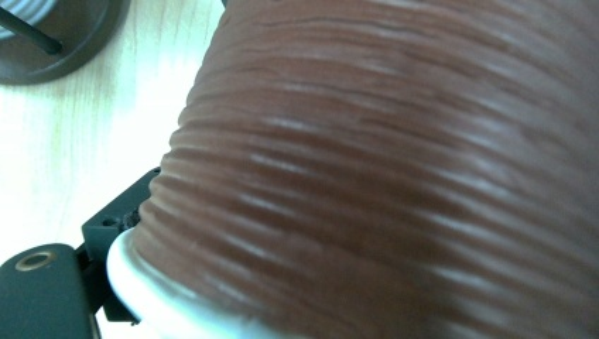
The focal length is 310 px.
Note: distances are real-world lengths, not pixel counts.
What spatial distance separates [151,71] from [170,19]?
0.101ft

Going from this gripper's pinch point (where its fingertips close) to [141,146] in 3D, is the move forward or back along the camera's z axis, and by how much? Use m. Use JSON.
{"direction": "forward", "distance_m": 0.050}

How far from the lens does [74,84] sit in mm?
161

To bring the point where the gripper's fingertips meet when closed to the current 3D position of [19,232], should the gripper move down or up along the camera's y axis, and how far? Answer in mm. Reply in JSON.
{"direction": "down", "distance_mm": 25}

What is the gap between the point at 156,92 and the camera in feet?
0.54

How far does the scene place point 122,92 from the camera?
16.3 centimetres

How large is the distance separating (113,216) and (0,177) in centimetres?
14.5

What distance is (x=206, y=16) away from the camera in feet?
0.55

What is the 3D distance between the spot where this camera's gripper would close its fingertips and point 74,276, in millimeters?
78

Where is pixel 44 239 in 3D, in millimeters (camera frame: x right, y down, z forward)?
(-132, 36, 158)

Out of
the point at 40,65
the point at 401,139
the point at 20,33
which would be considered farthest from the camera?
the point at 40,65

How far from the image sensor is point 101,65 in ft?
0.53

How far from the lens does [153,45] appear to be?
0.17m

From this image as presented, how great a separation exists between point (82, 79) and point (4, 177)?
0.06m

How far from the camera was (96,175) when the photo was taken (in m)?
0.16

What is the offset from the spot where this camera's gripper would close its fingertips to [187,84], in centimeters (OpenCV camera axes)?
(-7.1, -5.4, 5.3)

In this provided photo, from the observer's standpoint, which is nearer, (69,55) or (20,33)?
(20,33)

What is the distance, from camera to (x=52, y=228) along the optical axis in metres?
0.16

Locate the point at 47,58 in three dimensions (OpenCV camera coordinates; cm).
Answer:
(-12.5, -5.5, 15.0)

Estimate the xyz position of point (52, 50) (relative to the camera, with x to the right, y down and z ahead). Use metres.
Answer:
(-0.119, -0.058, 0.147)

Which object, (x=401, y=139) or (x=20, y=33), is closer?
(x=401, y=139)

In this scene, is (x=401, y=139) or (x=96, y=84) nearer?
(x=401, y=139)

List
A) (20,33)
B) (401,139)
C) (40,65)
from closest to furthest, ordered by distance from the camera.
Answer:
(401,139) → (20,33) → (40,65)

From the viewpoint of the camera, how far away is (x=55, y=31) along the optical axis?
15.0cm

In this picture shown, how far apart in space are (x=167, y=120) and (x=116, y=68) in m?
0.04

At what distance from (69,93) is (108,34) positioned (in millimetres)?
37
